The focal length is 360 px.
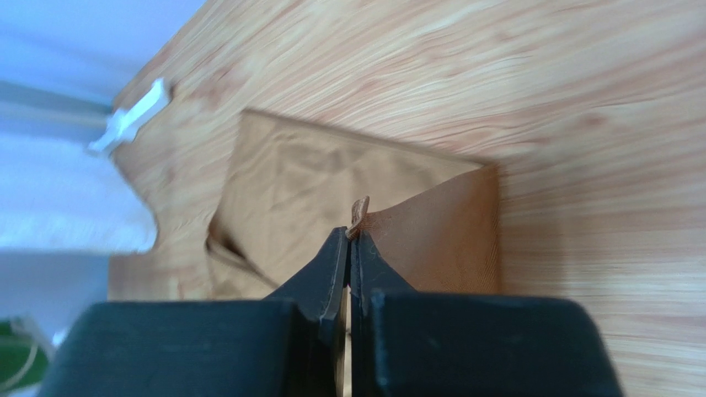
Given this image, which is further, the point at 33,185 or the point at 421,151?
the point at 33,185

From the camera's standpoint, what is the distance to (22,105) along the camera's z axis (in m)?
0.673

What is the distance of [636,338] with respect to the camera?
0.183 m

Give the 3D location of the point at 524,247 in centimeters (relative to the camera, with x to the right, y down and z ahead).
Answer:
(11.0, 3.1, 22.1)

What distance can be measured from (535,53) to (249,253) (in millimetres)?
334

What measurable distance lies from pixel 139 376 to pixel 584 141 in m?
0.238

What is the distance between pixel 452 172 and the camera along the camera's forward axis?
25.5 centimetres

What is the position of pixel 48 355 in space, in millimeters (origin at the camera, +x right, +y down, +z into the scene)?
(-444, 234, 521)

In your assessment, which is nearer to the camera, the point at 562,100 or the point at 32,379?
the point at 562,100

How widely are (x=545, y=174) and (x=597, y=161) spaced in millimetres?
27

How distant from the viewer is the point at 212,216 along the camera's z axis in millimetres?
463

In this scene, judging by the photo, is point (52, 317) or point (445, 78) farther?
point (52, 317)

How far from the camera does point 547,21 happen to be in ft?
0.729

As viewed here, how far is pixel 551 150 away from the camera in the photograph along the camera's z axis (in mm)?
215

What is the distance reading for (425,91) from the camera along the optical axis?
0.276 metres

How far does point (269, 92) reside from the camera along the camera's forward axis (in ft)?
1.337

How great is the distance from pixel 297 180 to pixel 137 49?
49.2 centimetres
